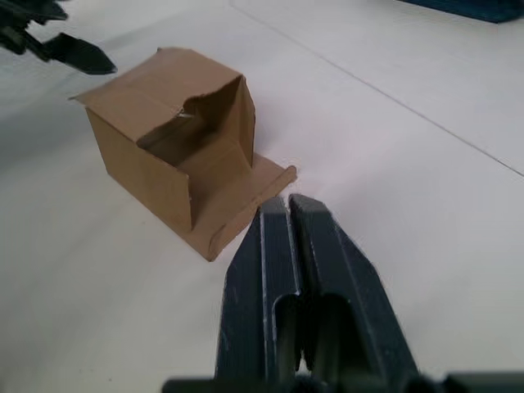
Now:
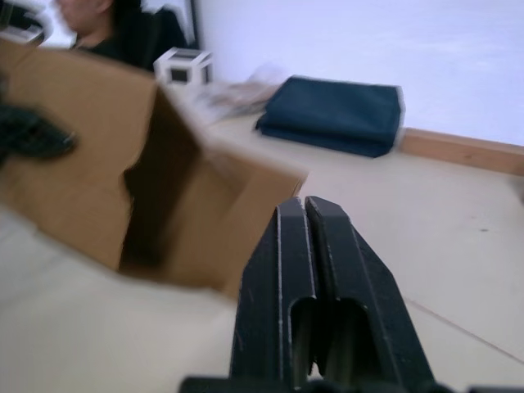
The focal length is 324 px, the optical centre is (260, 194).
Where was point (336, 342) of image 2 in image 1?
on the gripper
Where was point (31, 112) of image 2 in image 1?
out of view
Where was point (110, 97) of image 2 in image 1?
out of view
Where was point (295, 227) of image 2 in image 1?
on the gripper
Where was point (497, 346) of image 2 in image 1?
out of view
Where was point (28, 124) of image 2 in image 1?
out of view
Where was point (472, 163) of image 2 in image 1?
out of view
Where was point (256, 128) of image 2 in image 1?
out of view
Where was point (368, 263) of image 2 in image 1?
on the gripper
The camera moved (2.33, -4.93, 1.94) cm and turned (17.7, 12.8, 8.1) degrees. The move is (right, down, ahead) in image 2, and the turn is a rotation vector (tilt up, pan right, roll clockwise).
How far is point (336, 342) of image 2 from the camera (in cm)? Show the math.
Same point in image 1: it moves with the camera, so can't triangulate
Estimated depth ~ 6.4 cm
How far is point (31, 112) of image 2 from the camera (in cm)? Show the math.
Same point in image 1: out of view, so can't triangulate
Estimated depth ~ 16.9 cm
